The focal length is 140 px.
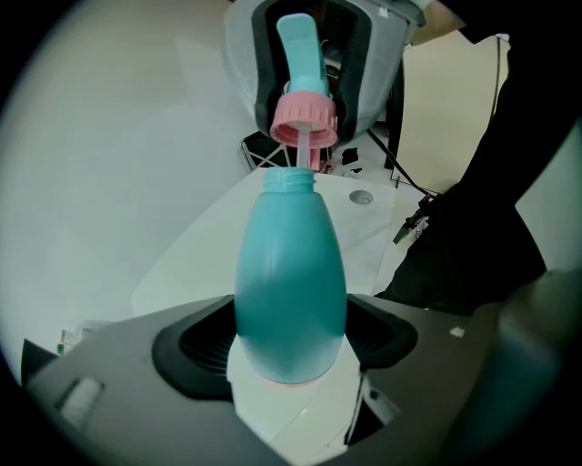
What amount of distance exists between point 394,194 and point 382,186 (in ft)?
0.153

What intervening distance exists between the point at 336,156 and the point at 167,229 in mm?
2448

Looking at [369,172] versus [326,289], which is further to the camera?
[369,172]

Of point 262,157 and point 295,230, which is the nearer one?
point 295,230

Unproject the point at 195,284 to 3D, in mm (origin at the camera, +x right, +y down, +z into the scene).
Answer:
(-234, 131, 284)

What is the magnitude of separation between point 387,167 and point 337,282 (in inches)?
94.08

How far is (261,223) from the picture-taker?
0.061 m

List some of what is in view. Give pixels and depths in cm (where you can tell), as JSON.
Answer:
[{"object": "teal spray bottle", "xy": [288, 282], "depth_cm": 5.8}, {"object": "thin tube", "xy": [302, 157]}]

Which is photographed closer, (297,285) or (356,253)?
(297,285)

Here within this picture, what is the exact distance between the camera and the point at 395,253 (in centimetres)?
101.4

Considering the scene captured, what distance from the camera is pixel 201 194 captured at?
100.7cm

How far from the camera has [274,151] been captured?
0.981 m

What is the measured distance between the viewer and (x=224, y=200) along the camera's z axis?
50.0 centimetres

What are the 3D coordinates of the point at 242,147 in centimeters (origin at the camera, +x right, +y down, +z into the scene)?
(-46.1, -77.8, 112.8)

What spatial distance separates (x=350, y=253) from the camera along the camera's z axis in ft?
0.841

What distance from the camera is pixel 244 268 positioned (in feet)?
0.211

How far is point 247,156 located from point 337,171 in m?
1.260

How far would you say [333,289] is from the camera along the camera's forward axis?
6.2cm
